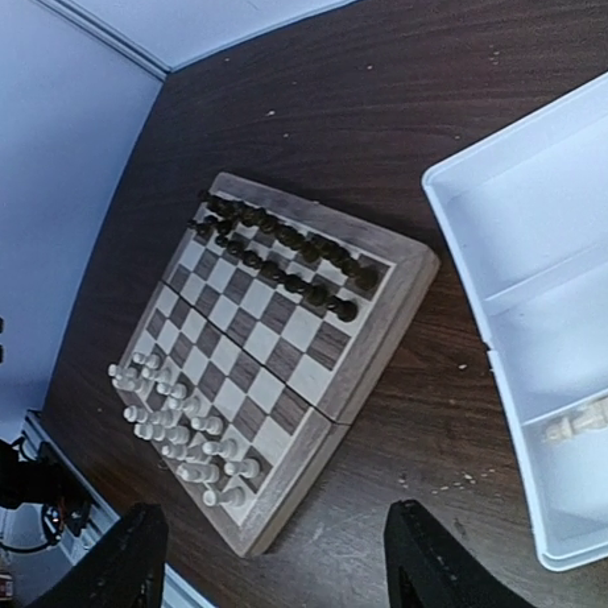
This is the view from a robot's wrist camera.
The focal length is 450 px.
> Work out how much the end effector should move sideways and vertically to point at the white tray at 558,211.
right 201 millimeters, then up 30 millimeters
> How far in the gripper's pointing direction does the board at 271,364 lie beyond the fingertips?
247 millimeters
> How far forward must the end effector still travel before its fingertips draw level with the pawn at 232,496?
175 millimeters
> State the lateral offset of the pawn at 232,496 with respect to the gripper tips.
left 30 millimeters
